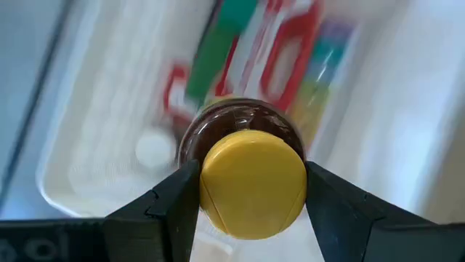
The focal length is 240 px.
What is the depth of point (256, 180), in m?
0.095
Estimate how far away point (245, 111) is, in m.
0.117
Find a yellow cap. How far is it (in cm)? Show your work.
Pixel: (254, 175)
Endpoints: (253, 130), (253, 239)
Apparent size = 239 − 130 = 109 px
Actual size ≈ 4.7 cm
Depth = focal length × actual size ÷ apparent size = 240 × 4.7 ÷ 109 = 10.3 cm
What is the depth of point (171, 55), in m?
0.296
